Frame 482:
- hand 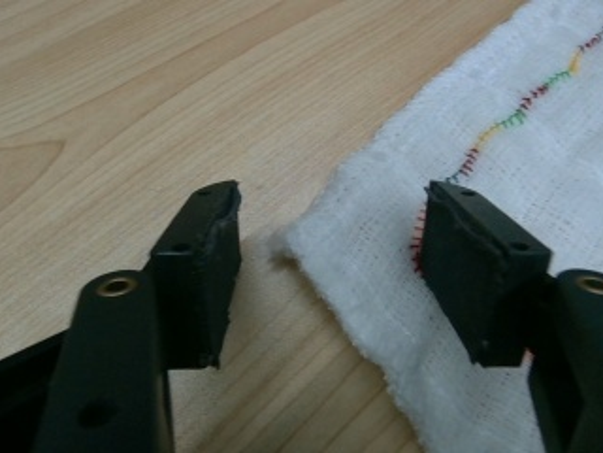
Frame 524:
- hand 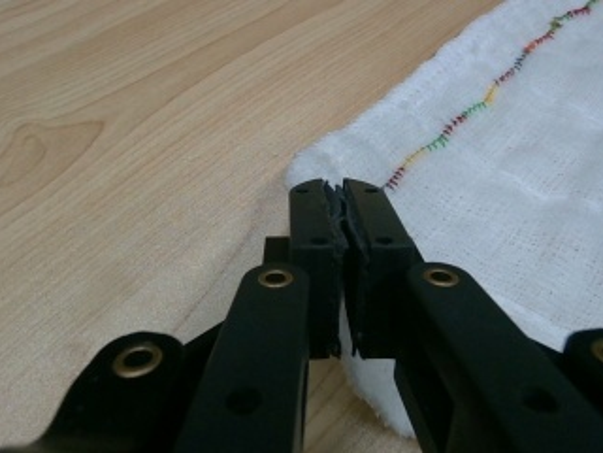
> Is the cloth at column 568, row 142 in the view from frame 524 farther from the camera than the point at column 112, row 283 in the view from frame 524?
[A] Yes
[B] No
[A]
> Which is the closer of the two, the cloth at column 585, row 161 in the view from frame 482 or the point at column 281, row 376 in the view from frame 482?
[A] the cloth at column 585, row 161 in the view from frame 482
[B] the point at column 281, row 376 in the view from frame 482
[B]
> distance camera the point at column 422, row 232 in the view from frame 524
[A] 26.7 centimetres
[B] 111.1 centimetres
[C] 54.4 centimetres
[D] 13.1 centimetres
[D]
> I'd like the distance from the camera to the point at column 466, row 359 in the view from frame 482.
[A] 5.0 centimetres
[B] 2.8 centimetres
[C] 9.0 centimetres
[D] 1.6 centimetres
[C]
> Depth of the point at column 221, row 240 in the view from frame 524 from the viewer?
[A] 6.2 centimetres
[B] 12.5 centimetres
[B]
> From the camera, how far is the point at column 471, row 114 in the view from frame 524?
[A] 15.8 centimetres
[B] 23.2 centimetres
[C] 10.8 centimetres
[A]
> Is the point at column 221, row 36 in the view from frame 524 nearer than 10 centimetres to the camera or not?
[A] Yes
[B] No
[B]
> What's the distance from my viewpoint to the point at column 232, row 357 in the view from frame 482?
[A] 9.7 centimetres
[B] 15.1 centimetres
[A]
